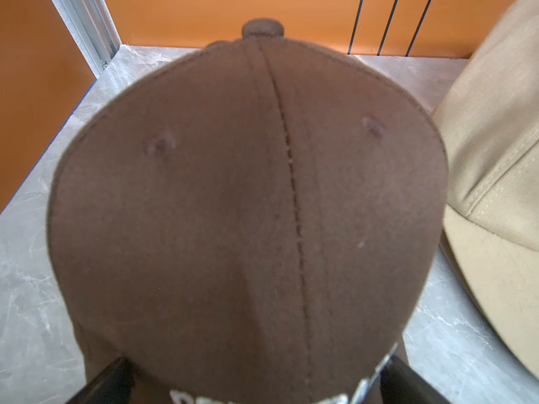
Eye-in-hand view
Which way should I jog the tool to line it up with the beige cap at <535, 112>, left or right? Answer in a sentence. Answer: Relative to my fingers, the beige cap at <535, 112> is on my right.
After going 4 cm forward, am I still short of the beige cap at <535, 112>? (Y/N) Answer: Y
